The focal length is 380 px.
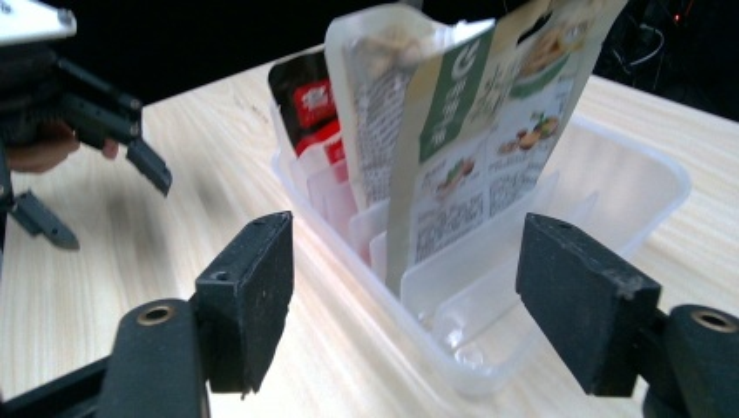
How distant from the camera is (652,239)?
268 millimetres

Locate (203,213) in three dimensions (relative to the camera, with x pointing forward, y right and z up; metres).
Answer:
(0.334, -0.147, -0.004)

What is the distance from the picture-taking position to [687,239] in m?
0.265

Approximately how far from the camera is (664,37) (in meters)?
1.337

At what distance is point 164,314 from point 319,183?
19.6 cm

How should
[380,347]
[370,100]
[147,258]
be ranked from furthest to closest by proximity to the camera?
1. [147,258]
2. [380,347]
3. [370,100]

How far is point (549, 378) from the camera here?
0.207m

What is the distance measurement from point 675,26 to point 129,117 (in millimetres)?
1731

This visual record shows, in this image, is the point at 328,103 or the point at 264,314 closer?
the point at 264,314

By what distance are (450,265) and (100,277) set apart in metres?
0.267

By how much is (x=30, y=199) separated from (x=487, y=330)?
10.84 inches

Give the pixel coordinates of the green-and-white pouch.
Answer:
[474, 131]

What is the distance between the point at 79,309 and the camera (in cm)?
27.2

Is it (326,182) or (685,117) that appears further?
(685,117)

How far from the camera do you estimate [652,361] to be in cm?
6.3

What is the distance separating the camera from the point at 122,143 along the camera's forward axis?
0.274m

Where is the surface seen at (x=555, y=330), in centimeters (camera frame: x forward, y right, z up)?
(8.3, 4.1, -2.7)

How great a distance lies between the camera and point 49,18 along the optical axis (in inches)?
8.07
